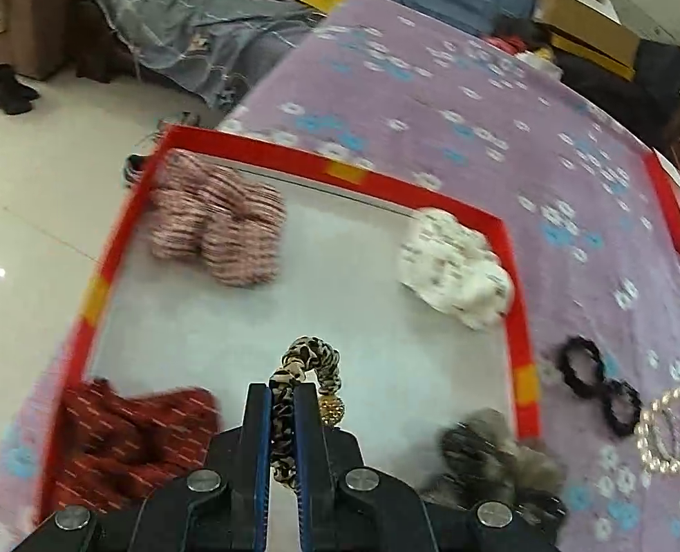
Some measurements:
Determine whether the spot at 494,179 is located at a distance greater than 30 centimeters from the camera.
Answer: Yep
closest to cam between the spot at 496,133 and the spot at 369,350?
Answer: The spot at 369,350
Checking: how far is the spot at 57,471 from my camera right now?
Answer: About 14 centimeters
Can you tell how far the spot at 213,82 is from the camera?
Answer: About 124 centimeters
